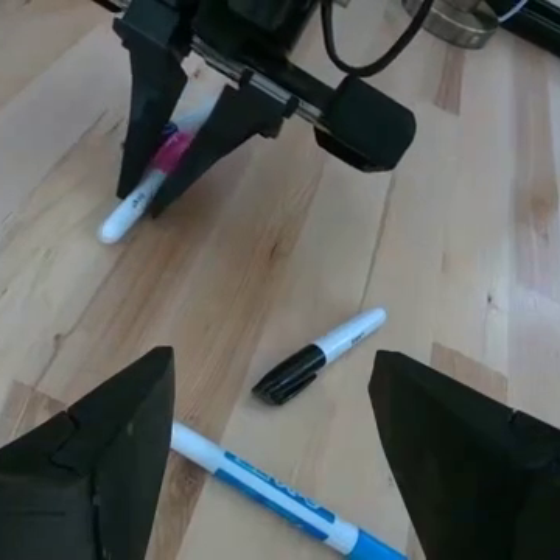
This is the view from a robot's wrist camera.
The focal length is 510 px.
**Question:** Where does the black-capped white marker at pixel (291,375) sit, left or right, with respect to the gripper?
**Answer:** right

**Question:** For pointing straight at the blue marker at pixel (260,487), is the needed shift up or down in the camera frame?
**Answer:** down

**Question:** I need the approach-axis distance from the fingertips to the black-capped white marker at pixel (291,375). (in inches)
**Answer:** 3.8

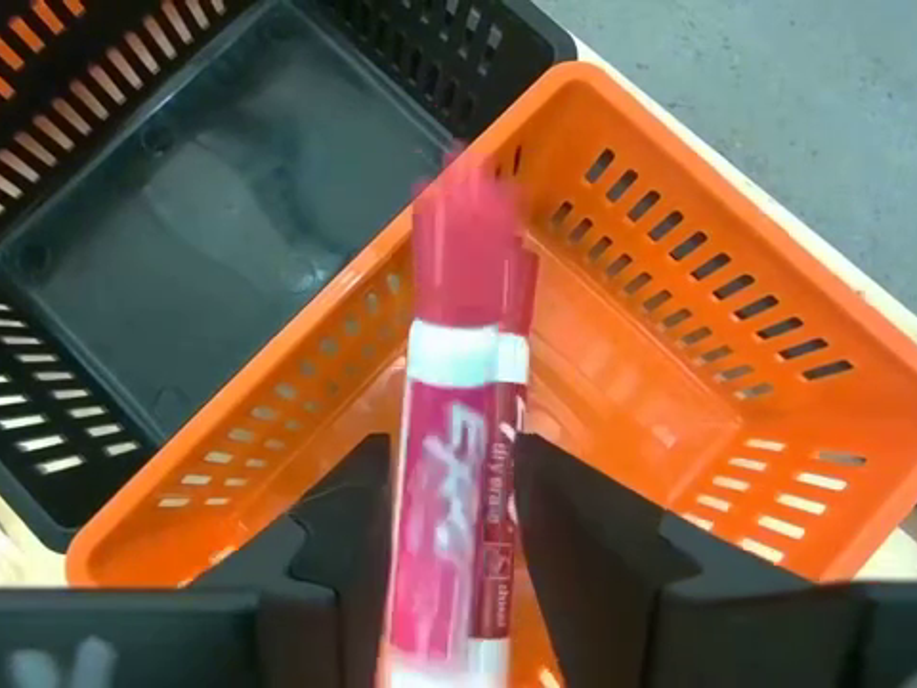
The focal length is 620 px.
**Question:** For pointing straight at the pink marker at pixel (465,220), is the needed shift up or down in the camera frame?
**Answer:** up

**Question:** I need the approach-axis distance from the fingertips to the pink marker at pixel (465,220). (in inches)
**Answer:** 0.5

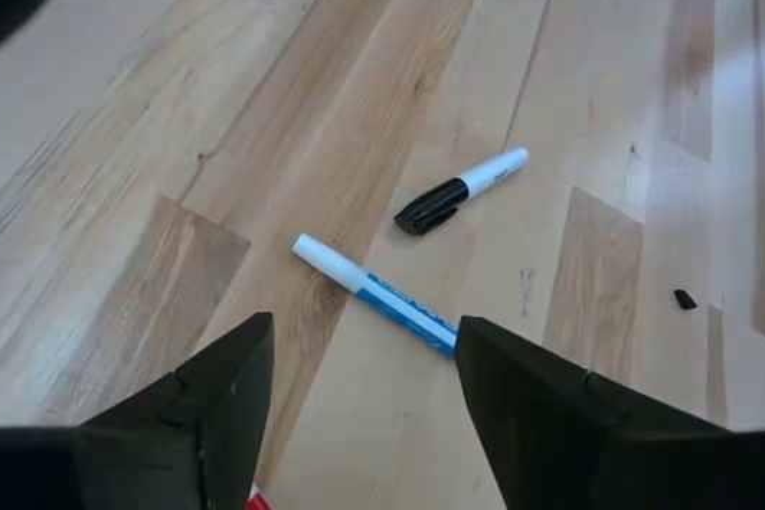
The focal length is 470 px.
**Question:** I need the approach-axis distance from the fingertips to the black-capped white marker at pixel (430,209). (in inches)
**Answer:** 3.9

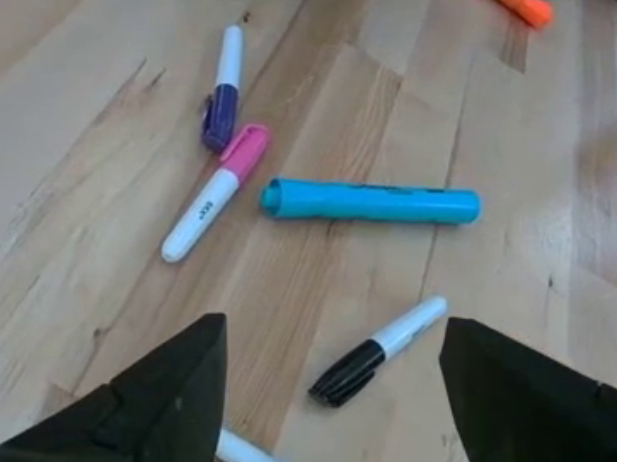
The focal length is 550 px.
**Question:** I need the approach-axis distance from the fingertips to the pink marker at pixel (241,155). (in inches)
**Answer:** 6.3

